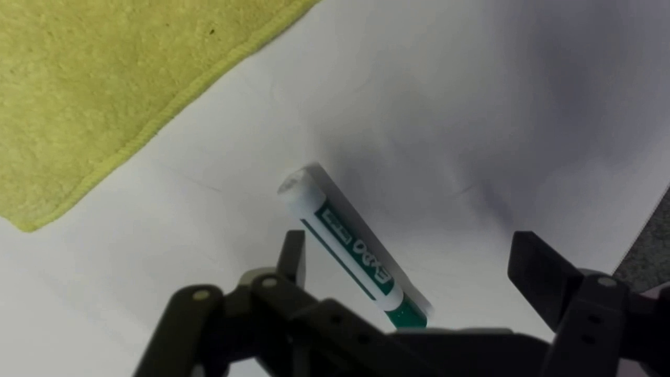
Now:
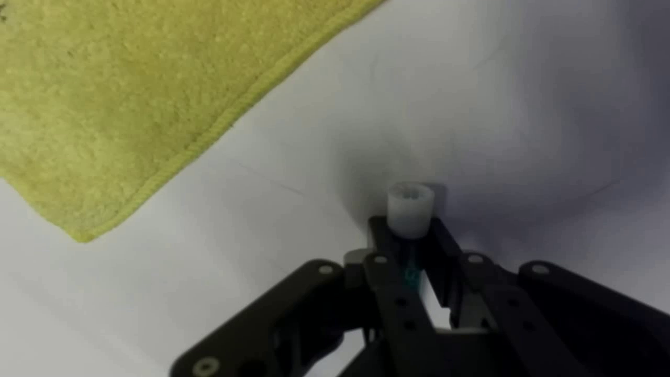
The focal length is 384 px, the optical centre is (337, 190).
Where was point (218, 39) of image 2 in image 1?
[139, 63]
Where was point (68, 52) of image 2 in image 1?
[10, 70]
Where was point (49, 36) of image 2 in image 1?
out of view
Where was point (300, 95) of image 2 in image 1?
[212, 109]
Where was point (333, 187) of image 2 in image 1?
[244, 185]
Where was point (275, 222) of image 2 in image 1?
[197, 214]
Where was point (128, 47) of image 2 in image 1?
[63, 68]
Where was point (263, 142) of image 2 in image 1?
[183, 148]
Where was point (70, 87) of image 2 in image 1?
[13, 99]
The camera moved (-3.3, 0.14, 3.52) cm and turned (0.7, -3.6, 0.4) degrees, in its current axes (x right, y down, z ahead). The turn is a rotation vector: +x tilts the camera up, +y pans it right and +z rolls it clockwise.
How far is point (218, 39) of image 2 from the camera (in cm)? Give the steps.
Match in image 1: (139, 63)
Lens distortion: small
Corrected for the turn = (139, 63) rotated by (-0.7, 3.6, -0.4) degrees = (168, 73)
Shift in x = 168 - 218 = -50 px
Pixels from centre = 168 - 337 = -169 px
Depth = (focal length × move right - pixels from centre × move ahead) / shift = (384 × (-3.3) - (-169) × 3.52) / (-50) = (-1267.2 - (-594.88)) / (-50) = -672.32 / (-50) = 13.4 cm
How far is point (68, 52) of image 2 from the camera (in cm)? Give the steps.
Match in image 1: (10, 70)
Lens distortion: small
Corrected for the turn = (10, 70) rotated by (-0.7, 3.6, -0.4) degrees = (50, 83)
Shift in y = 83 - 52 = 31 px
Pixels from centre = 83 - 190 = -107 px
Depth = (focal length × move down - pixels from centre × move ahead) / shift = (384 × 0.14 - (-107) × 3.52) / 31 = (53.76 - (-376.64)) / 31 = 430.4 / 31 = 13.9 cm
